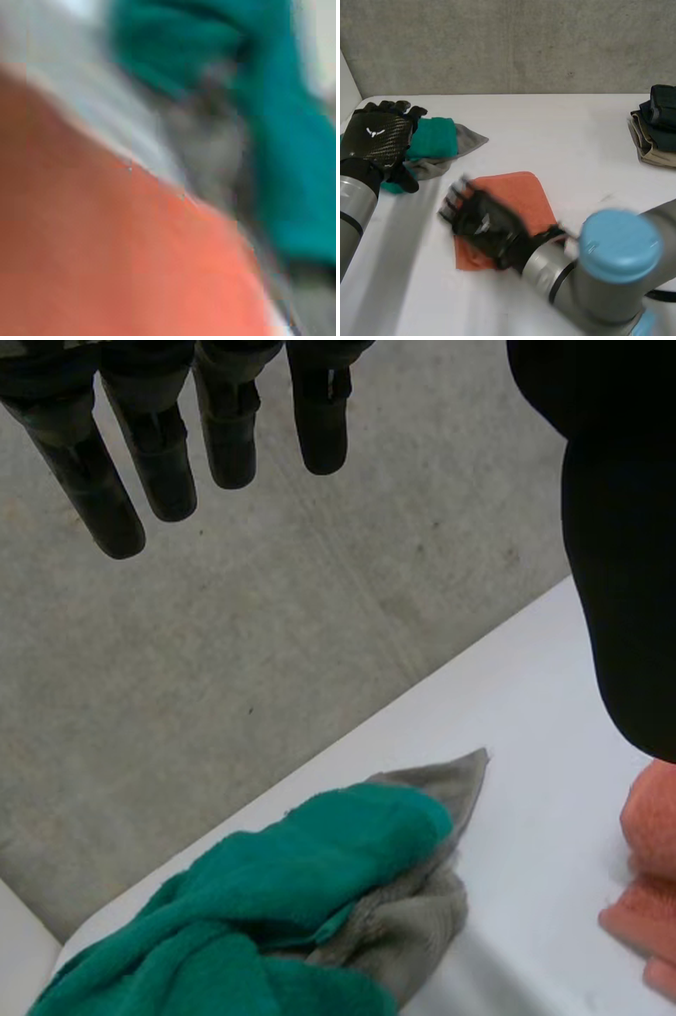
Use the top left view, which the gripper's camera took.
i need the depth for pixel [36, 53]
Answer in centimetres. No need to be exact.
32 centimetres
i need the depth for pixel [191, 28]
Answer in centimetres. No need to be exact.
40 centimetres
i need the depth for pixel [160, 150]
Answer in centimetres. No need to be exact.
38 centimetres
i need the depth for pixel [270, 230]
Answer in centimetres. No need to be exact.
40 centimetres
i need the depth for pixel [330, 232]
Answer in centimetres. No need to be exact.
40 centimetres
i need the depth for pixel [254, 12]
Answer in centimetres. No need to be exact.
43 centimetres
